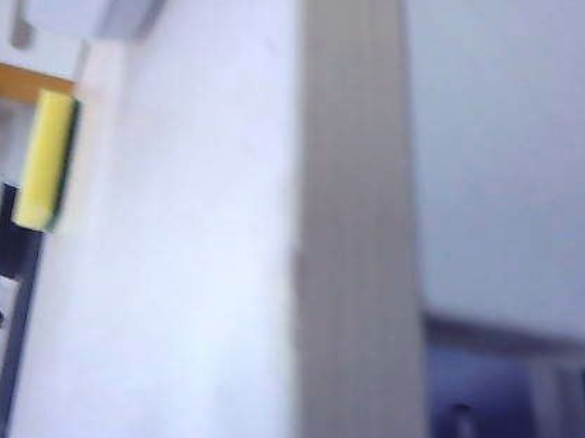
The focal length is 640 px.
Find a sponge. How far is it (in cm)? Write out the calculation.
Position in the image: (55, 109)
Endpoints: (31, 227), (61, 93)
Apparent size = √((61 − 31)² + (227 − 93)²) = 137 px
Physical size ≈ 11.2 cm
Distance = focal length × physical size / apparent size = 640 × 11.2 / 137 = 52.3 cm
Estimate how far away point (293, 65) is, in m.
0.113
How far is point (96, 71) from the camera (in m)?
0.469
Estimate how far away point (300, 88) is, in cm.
10.9
